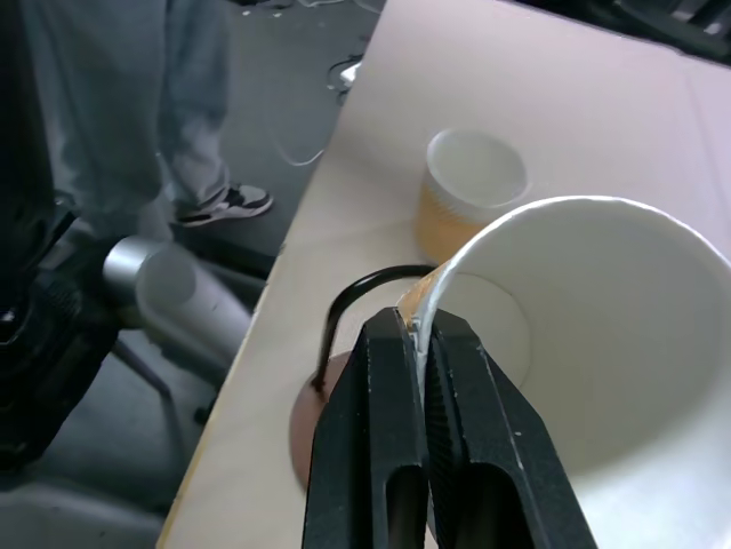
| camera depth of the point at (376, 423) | 6.1 cm |
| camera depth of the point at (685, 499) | 10.1 cm |
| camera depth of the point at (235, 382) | 28.4 cm |
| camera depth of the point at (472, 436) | 6.1 cm |
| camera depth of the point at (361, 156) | 40.9 cm |
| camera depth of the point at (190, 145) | 95.8 cm |
